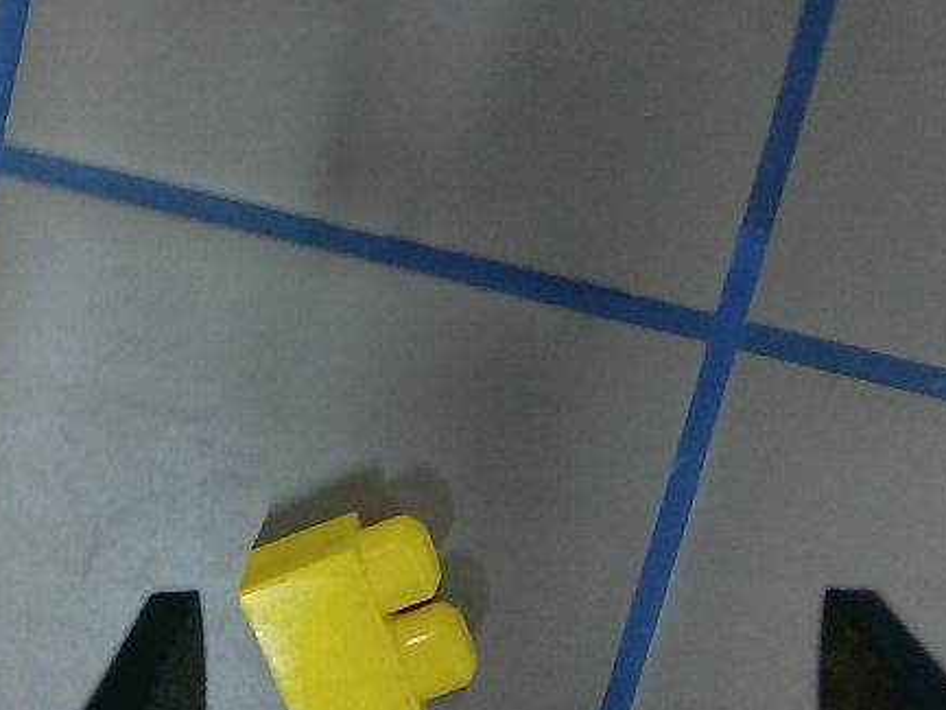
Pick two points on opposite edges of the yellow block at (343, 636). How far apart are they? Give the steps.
Physical size ~ 5.5 cm
Endpoints: (270, 667), (431, 600)
Size in the image = sqrt((431 - 270)**2 + (667 - 600)**2) = 174 px
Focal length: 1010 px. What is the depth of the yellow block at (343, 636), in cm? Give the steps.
Depth = focal length * physical size / size in the image = 1010 * 5.5 / 174 = 31.9 cm
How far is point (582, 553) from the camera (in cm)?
33.2
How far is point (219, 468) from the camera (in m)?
0.32
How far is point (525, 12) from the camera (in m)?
0.31
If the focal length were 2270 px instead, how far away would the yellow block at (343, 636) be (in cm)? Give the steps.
Depth = focal length * physical size / size in the image = 2270 * 5.5 / 174 = 71.8 cm
